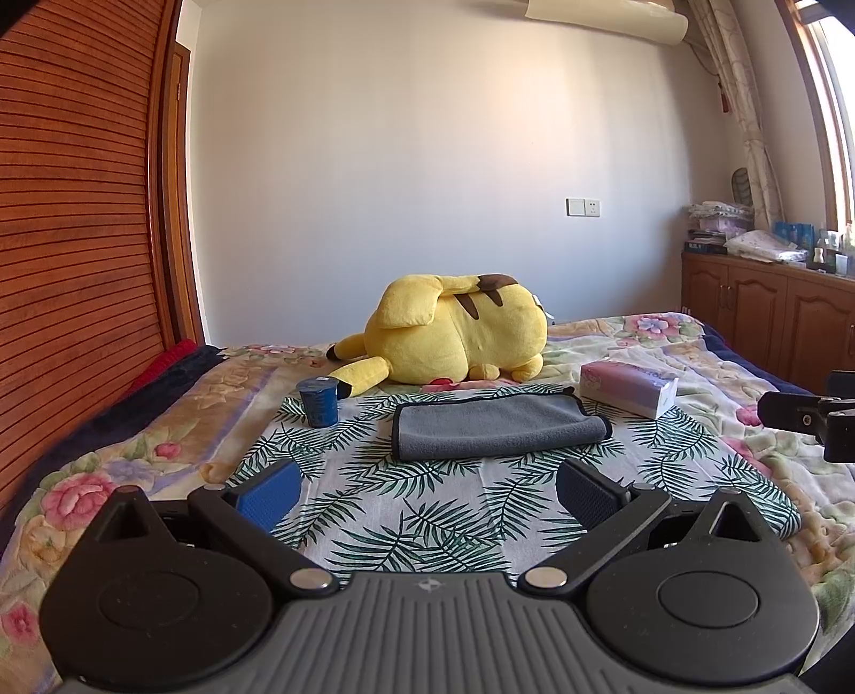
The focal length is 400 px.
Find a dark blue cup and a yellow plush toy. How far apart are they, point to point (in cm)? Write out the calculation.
Dark blue cup: pixel (319, 394), depth ≈ 58.3 cm
Yellow plush toy: pixel (476, 326), depth ≈ 80.5 cm
Difference across the image ≈ 28.9 cm
Depth difference = 80.5 - 58.3 = 22.2 cm
Total distance = √(difference across the image² + depth difference²) = √(28.9² + 22.2²) = 36.4 cm
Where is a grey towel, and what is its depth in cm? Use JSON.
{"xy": [523, 423], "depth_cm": 55.7}
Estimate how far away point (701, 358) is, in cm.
84.9
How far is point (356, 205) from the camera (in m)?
1.67
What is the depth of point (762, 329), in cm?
119.4
